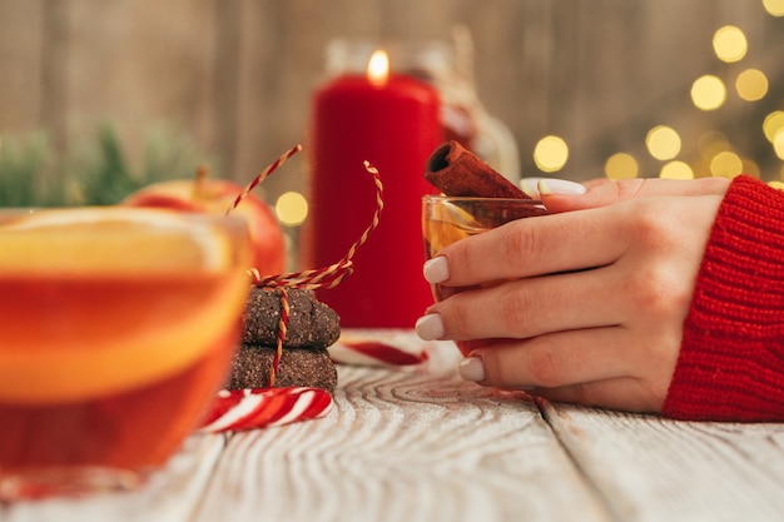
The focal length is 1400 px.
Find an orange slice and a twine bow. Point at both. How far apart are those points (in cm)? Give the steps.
Orange slice: pixel (448, 225), depth ≈ 54.7 cm
Twine bow: pixel (306, 276), depth ≈ 51.5 cm
Difference across the image ≈ 5.7 cm
Depth difference = 54.7 − 51.5 = 3.2 cm
Straight-line distance = √(difference across the image² + depth difference²) = √(5.7² + 3.2²) = 6.5 cm
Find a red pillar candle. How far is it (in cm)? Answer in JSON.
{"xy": [351, 195], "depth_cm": 76.4}
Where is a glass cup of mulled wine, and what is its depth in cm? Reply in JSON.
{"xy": [467, 220], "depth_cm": 54.2}
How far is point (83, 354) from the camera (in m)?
0.365
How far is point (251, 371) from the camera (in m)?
0.502
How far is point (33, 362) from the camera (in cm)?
36.4
